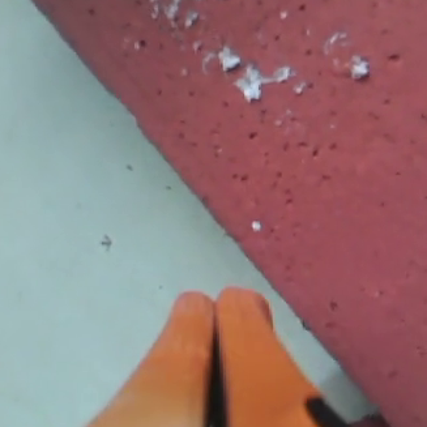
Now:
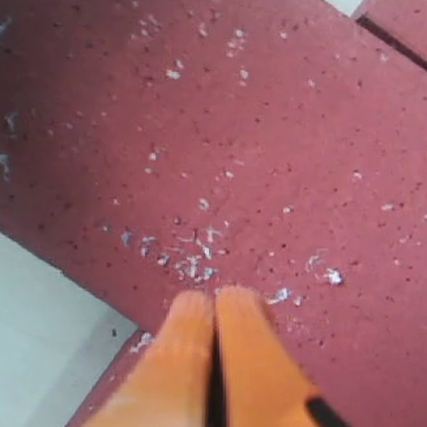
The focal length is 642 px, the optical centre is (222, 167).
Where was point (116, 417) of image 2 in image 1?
on the gripper
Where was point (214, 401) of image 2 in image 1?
on the gripper
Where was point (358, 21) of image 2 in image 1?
out of view
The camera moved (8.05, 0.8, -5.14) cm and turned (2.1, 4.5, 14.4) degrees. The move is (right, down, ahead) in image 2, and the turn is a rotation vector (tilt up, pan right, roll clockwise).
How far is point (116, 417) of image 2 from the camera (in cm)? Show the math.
In image 1: it moves with the camera, so can't triangulate
Estimated depth ≈ 7.5 cm
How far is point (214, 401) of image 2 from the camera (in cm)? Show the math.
In image 1: it moves with the camera, so can't triangulate
Estimated depth ≈ 9.9 cm
